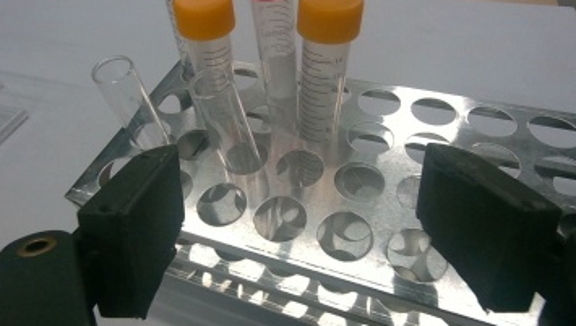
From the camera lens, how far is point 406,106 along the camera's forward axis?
0.159m

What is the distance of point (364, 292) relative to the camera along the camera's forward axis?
111 mm

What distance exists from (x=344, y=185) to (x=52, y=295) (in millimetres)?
102

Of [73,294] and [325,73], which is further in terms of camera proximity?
[325,73]

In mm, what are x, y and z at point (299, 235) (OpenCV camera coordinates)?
(4, 25, 121)

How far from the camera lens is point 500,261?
0.072 m

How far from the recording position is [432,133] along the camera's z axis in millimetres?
147

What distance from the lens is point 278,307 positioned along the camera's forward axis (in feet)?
0.549

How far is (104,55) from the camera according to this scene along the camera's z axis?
13.11 inches

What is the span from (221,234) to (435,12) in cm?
33.0

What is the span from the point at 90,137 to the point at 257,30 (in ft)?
0.616

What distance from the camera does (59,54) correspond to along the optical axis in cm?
34.1

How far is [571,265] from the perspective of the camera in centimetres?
6.4

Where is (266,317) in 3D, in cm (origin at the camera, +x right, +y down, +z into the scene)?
(-1.1, 7.7, 17.5)

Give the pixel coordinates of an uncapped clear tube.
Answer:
(132, 101)

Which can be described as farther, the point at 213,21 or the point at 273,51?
the point at 273,51

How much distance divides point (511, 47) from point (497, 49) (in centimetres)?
1.2

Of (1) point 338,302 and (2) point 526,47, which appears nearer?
(1) point 338,302
